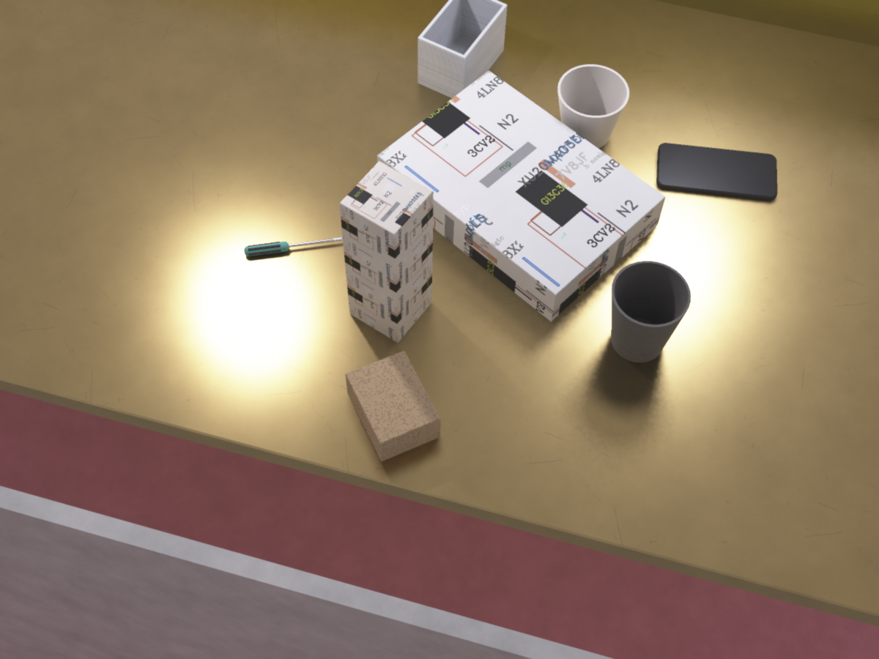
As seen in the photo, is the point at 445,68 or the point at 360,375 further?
the point at 445,68

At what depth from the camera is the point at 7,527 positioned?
117.1 centimetres

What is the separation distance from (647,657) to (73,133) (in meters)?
1.314

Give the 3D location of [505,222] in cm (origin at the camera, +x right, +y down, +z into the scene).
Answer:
(7.8, -12.6, 141.2)

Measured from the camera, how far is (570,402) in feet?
4.432

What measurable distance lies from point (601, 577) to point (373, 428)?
41.22 inches

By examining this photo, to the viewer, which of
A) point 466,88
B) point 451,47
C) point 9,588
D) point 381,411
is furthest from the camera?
point 451,47

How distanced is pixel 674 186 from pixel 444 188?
297 millimetres

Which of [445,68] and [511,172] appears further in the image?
[445,68]

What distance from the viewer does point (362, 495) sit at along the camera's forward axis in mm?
2276

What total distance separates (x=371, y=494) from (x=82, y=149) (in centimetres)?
97.7

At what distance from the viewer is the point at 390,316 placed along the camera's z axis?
4.427 ft

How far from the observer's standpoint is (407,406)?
1.295 m

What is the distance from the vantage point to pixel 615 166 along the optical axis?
145.8cm

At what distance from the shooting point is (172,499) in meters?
2.267

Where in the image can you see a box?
(525, 193)

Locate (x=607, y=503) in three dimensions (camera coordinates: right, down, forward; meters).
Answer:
(0.180, 0.187, 1.287)

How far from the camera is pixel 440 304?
141.8cm
